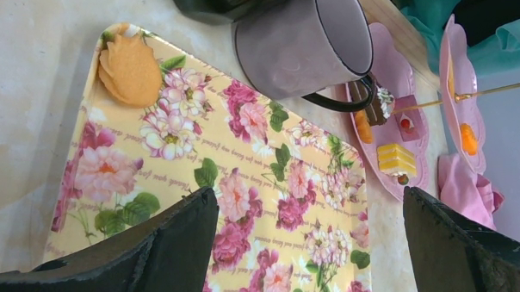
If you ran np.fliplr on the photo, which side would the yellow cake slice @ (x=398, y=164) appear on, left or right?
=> left
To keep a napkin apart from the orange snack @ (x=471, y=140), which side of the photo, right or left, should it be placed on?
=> left
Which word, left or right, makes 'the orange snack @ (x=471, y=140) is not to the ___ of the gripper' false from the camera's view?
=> right
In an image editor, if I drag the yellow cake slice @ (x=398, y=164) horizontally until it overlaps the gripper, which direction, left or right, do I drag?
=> left
